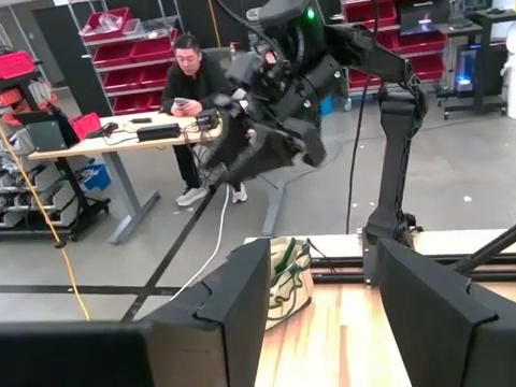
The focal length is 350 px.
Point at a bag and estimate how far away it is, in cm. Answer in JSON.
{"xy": [289, 252], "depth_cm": 75.1}
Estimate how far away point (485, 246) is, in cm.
73.6
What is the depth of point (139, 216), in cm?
291.5
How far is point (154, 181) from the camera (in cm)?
356.3
